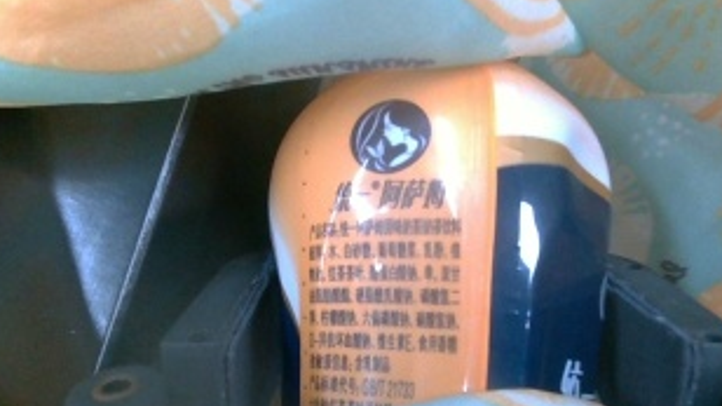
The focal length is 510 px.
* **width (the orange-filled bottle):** 0.052 metres
